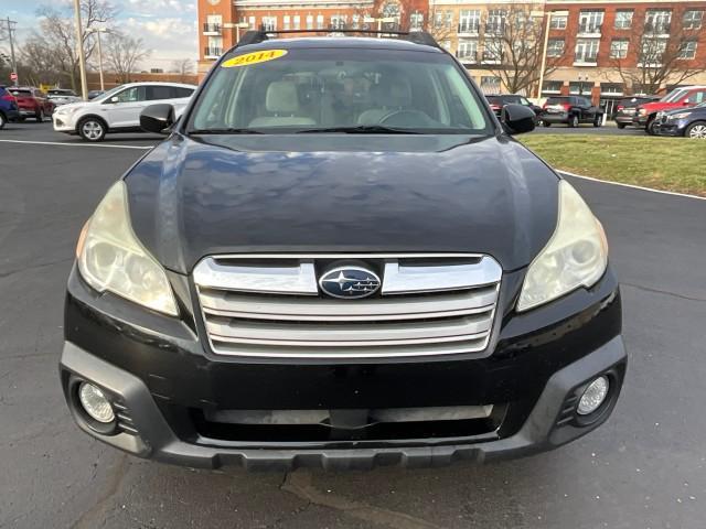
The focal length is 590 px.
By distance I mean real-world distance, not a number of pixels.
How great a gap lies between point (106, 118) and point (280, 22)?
6969 cm

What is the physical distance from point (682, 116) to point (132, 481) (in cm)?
1875

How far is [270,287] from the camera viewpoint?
1691 mm

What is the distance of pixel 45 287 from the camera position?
14.3 feet

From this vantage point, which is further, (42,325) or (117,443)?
(42,325)

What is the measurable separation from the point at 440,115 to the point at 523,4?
62889mm

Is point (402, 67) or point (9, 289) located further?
point (9, 289)

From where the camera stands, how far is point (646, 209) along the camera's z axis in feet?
23.9

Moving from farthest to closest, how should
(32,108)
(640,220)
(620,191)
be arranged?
1. (32,108)
2. (620,191)
3. (640,220)

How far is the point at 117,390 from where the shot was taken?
1.78m

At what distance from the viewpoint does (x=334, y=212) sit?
6.22 feet

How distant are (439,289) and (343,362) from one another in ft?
1.14

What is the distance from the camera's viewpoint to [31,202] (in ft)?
24.2

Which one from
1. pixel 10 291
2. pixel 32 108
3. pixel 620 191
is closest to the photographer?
pixel 10 291

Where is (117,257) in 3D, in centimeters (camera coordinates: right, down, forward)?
(-75, -2, 189)

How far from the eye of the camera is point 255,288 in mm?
1695

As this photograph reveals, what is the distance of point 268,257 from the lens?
1.72m

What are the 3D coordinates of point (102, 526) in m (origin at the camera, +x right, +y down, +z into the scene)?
(-0.87, 0.91, 2.05)

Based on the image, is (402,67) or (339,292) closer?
(339,292)

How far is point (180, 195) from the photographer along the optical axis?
203 cm

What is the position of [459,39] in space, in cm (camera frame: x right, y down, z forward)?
(1253, -2656, 6969)

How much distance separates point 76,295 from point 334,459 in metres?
0.98

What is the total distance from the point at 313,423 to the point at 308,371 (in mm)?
229
